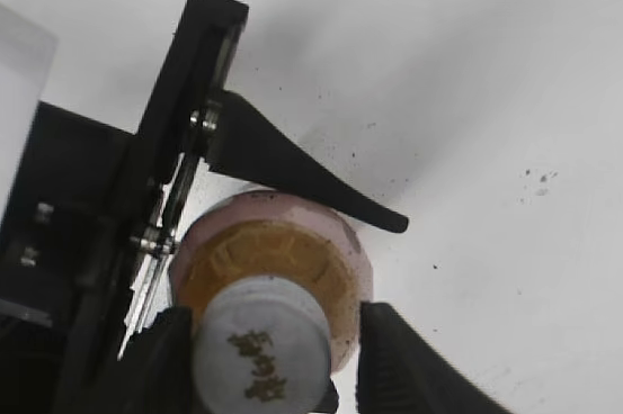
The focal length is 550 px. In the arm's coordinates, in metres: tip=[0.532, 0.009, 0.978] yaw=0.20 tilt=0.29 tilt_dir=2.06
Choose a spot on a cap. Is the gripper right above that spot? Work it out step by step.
Cap: pixel (259, 367)
Spot straight below the gripper: (277, 348)
Error right in the picture ≈ -0.003 m
Error up in the picture ≈ 0.000 m
Picture right, in the arm's axes = (cos(yaw), sin(yaw)) = (cos(0.20), sin(0.20)) = (0.980, 0.199)
Picture up, in the arm's axes = (-sin(yaw), cos(yaw)) = (-0.199, 0.980)
Move = error right × picture right + error up × picture up = -0.003 × (0.980, 0.199) + 0.000 × (-0.199, 0.980) = (-0.003, -0.001) m
New position = tip + move = (0.532, 0.009) + (-0.003, -0.001) = (0.529, 0.008) m
Distance to move = √((-0.003)² + (-0.001)²) = 0.003 m
Lined up (within 0.02 m)? 0.003 < 0.02, so yes
